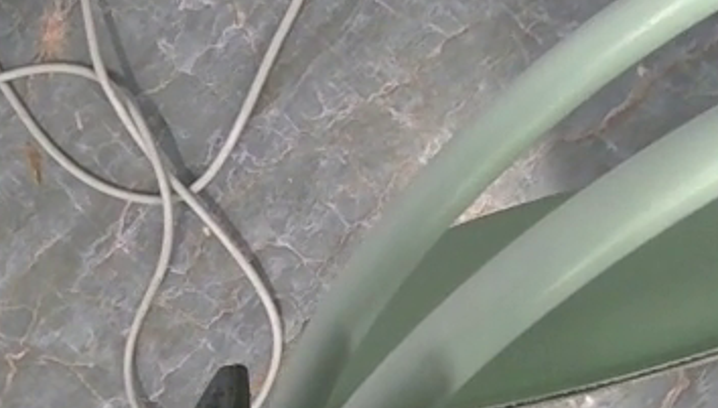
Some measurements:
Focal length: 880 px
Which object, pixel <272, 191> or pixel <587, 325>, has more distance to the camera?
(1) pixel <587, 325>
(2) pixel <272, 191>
(2) pixel <272, 191>
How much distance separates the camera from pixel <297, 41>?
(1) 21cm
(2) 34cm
(2) 34cm
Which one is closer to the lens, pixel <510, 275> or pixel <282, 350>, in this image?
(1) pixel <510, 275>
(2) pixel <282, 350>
(1) pixel <510, 275>
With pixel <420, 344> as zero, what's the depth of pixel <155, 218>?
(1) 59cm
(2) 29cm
(2) 29cm
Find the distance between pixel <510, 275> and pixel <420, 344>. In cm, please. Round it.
1cm
